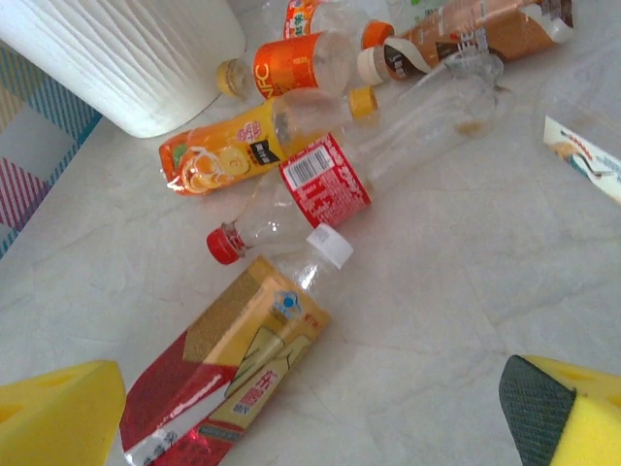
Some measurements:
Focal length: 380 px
Prompt: Within the camera frame, is the squashed orange-yellow bottle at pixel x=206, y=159 situated up or down from the red cap at pixel x=220, y=248?
Response: up

Prompt: I need the white cap at pixel x=324, y=238 at the red cap at pixel x=220, y=248. Do I move it left or right in the picture?
Response: left

Prompt: Versus the white cap at pixel x=324, y=238, is the squashed orange-yellow bottle further right or further left in the image?
Response: left

Prompt: If the squashed orange-yellow bottle were slid to the white cap at pixel x=324, y=238, which way would it move in the image, down or up?
Response: down

Prompt: Would a 500 millimetres advance along the gripper axis leave the fingertips short of the level of the squashed orange-yellow bottle? Answer yes or no.
Response: no

